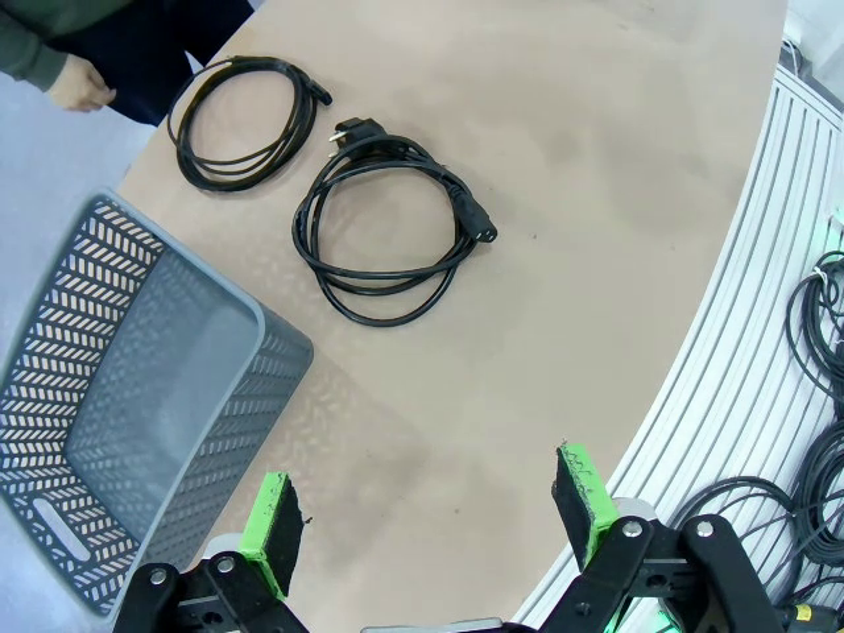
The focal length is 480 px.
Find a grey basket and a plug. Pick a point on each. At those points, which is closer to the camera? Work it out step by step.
Grey basket: pixel (150, 379), depth ≈ 42.3 cm
Plug: pixel (472, 216), depth ≈ 37.0 cm
Comparison: 37.0 < 42.3
Closer: plug
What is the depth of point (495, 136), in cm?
42.6
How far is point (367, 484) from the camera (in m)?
0.389
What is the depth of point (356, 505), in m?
0.387
